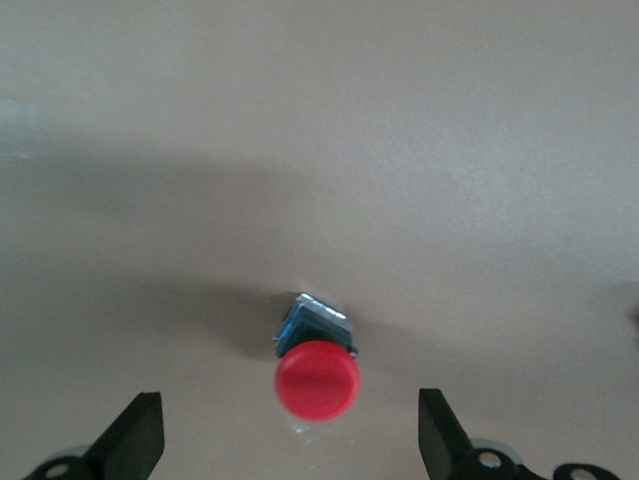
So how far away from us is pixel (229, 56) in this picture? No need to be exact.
24cm
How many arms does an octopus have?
An octopus has eight arms.
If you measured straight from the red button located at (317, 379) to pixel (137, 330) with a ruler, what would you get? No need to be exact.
13cm
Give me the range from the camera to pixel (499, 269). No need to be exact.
27cm
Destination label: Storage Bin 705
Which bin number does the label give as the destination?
Storage Bin 705
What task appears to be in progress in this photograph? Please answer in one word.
Grasping
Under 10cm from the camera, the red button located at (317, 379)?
no
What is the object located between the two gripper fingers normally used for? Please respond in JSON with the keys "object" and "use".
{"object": "push button", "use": "pressing to start, stop or otherwise control a machine or device"}
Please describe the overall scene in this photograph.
The photograph shows a plain, pale surface with soft shadows falling across it. A round red button with a dark base is near the lower centre, and two black gripper fingers extend into view from the bottom edge.
